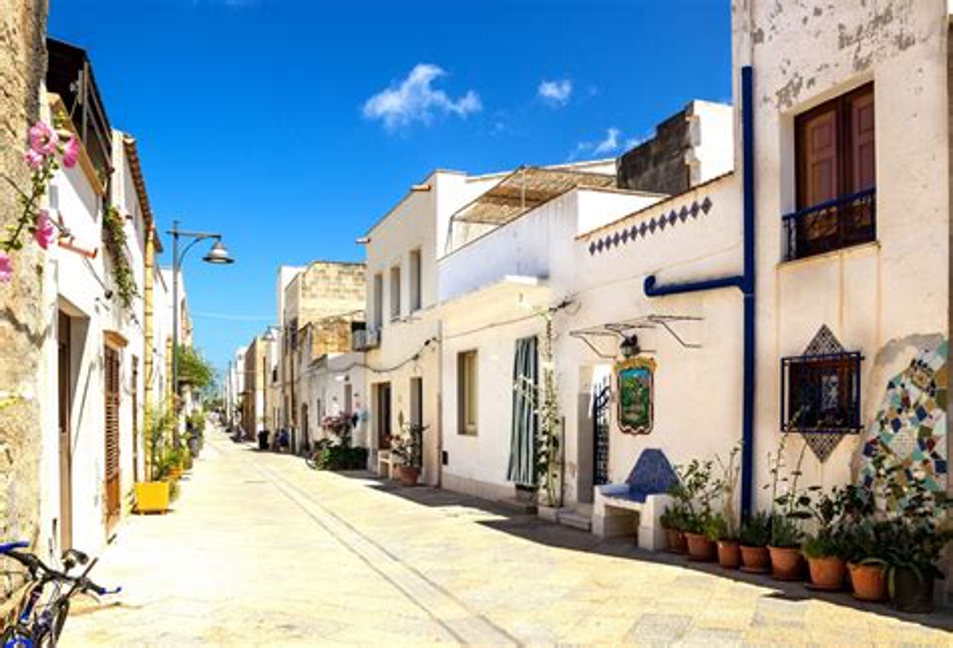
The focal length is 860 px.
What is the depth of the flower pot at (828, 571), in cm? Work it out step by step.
Edges: (808, 572), (846, 572)
Physical size ≈ 30.4 cm
Apparent size = 846 - 808 = 38 px
Depth = focal length × physical size / apparent size = 860 × 30.4 / 38 = 688.0 cm
